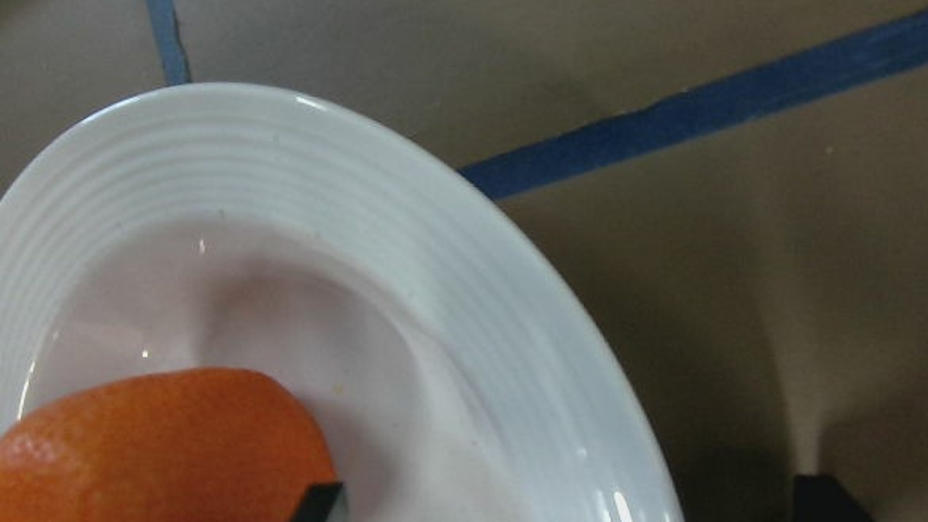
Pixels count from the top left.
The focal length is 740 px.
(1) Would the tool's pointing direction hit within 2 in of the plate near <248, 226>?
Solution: Nope
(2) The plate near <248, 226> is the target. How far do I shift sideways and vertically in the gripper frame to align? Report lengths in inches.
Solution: 2.9 in left, then 2.2 in up
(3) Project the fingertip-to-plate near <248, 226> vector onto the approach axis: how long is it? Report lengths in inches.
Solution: 0.8 in
